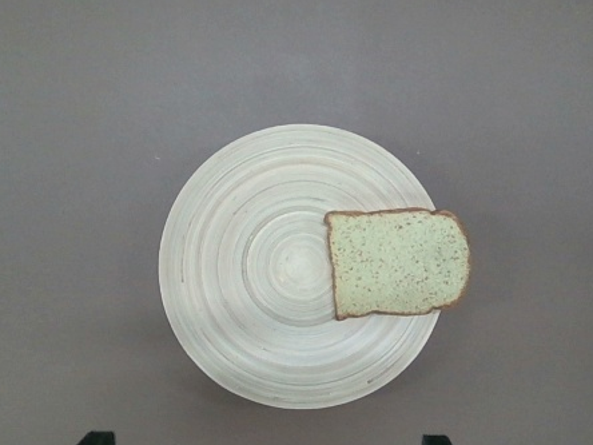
How far into the scene is pixel x=273, y=360, counting from the camera? (in mm) Just the number. Answer: 555
Please determine how far apart pixel x=75, y=219 and pixel x=426, y=99 are. (in mm) Just the number. Answer: 402
What is the depth value of pixel x=432, y=38? (in mm) Just the number. Answer: 561
